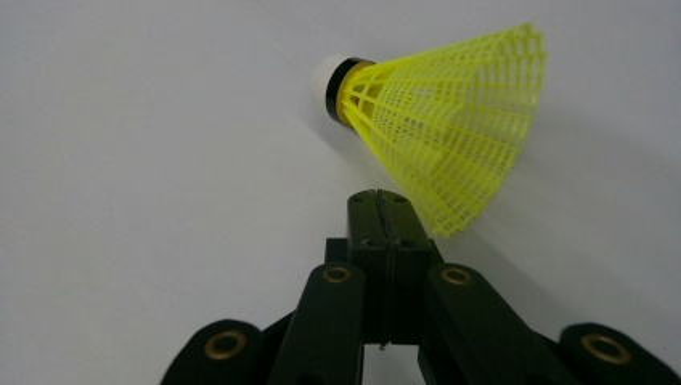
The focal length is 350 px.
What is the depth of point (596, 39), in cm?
14.2
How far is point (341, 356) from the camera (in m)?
0.051
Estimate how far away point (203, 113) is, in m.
0.164
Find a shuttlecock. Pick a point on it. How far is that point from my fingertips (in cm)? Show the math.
Where the fingertips would meet: at (367, 212), depth ≈ 11.2 cm
Shuttlecock: at (442, 121), depth ≈ 8.5 cm
Ahead = object depth - fingertip depth = 8.5 - 11.2 = -2.7 cm
Right of the fingertips ≈ 1.6 cm
Down from the fingertips ≈ -2.4 cm
Straight-line distance = √(ahead² + right² + down²) = √((-2.7)² + 1.6² + (-2.4)²) = 4.0 cm
